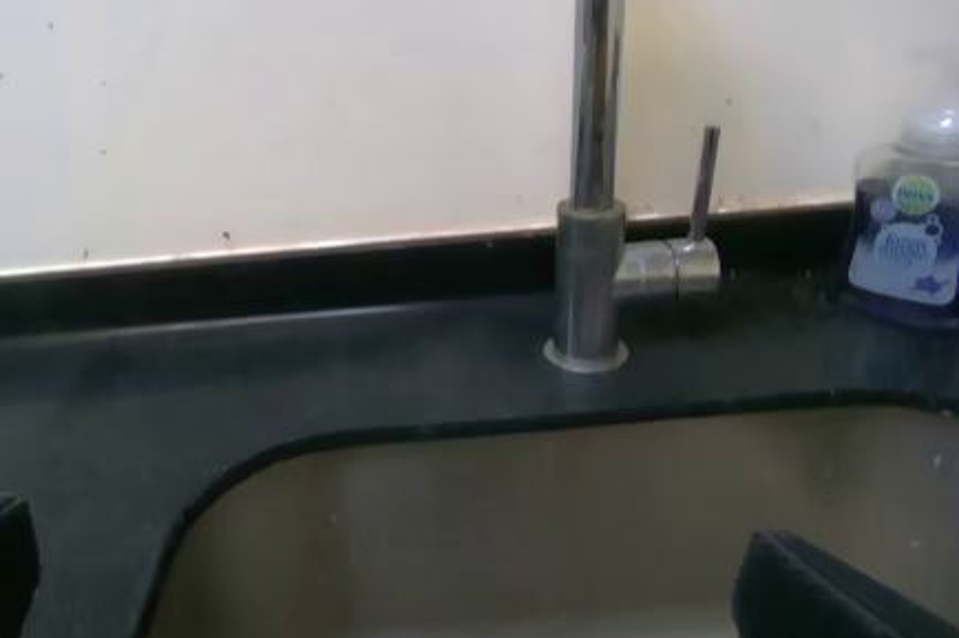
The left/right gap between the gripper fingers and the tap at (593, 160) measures 10.2 cm right.
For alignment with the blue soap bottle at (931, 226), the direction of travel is right.
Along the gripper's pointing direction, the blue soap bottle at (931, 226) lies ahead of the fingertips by 31.8 cm.
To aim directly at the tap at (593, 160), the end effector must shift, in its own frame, down.
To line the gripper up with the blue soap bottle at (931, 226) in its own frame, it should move 30.6 cm right and 8.2 cm down.
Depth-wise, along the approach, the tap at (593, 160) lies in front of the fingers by 29.9 cm.
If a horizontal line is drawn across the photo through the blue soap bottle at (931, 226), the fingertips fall below it.
